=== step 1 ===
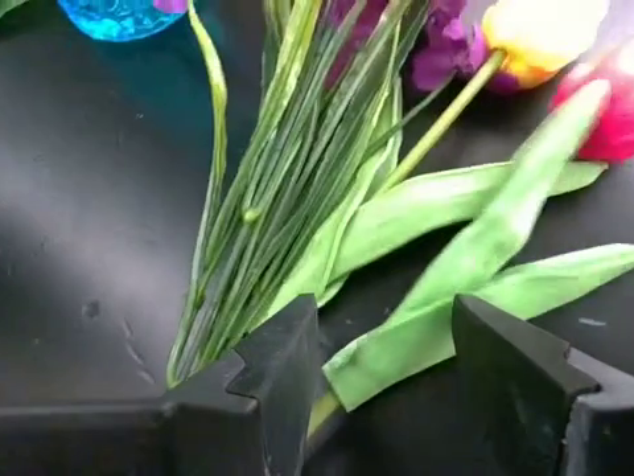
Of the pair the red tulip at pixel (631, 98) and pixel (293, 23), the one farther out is pixel (293, 23).
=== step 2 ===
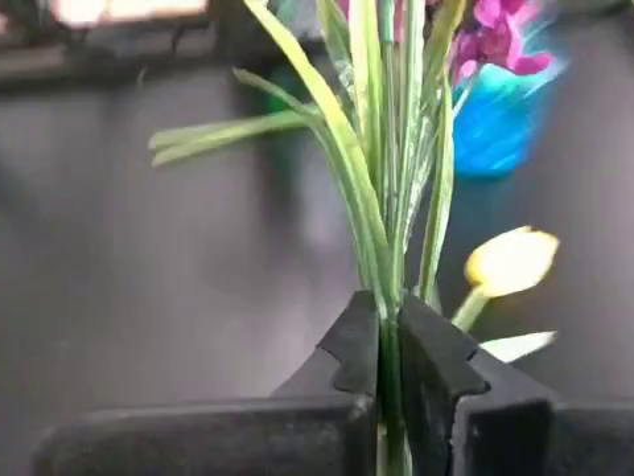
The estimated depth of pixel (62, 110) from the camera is 0.405 m.
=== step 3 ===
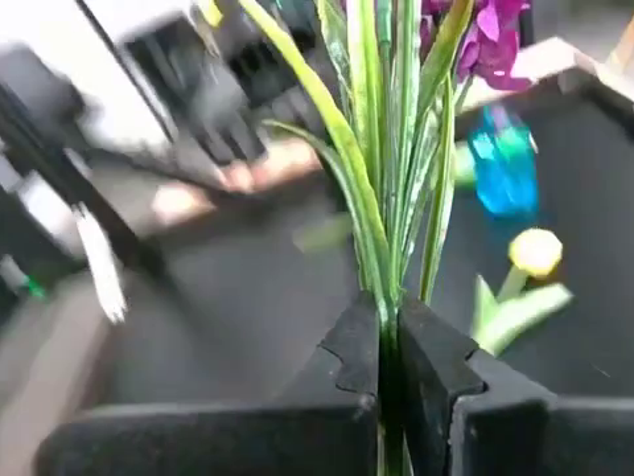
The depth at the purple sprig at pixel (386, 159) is 0.102 m.
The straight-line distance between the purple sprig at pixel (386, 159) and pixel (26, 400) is 0.637 m.
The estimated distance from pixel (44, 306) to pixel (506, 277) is 0.688 m.
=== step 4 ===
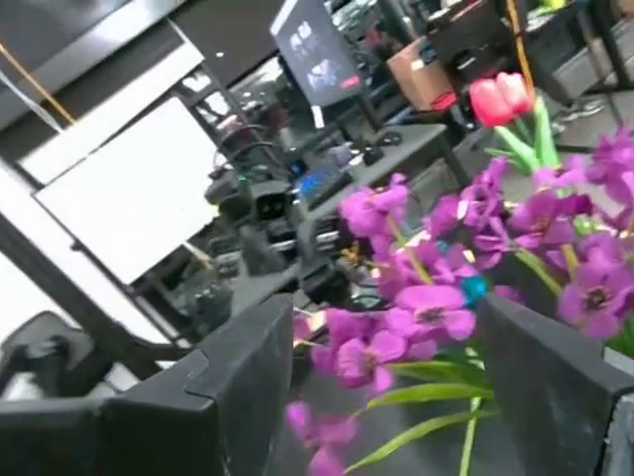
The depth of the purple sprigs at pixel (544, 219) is 0.192 m.
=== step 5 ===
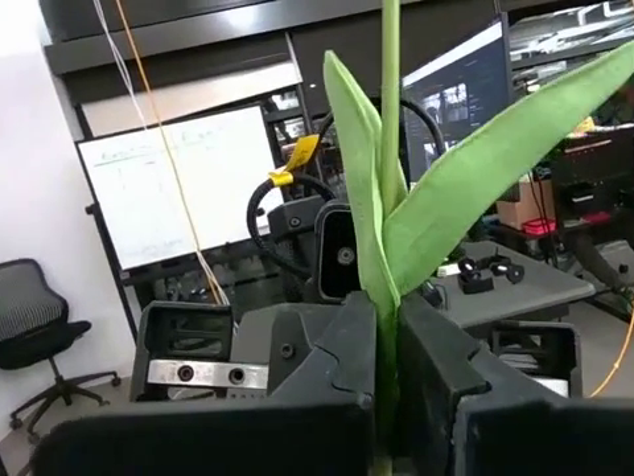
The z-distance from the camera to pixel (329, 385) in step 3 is 0.061 m.
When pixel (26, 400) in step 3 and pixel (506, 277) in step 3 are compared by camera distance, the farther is pixel (26, 400) in step 3.
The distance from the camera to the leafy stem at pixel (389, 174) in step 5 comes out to 0.105 m.
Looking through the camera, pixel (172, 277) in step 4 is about 3.473 m away.
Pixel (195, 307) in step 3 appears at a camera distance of 0.559 m.
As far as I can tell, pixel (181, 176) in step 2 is 0.345 m from the camera.
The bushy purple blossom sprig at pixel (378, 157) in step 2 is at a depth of 0.101 m.
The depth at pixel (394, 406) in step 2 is 0.089 m.
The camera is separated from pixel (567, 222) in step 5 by 1.894 m.
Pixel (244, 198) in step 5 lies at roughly 2.927 m from the camera.
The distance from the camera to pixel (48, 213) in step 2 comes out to 0.346 m.
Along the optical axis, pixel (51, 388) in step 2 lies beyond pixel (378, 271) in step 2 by 0.176 m.
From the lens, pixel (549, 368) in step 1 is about 0.064 m away.
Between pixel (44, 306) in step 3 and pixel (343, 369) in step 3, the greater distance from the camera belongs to pixel (44, 306) in step 3.
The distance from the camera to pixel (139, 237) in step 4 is 3.221 m.
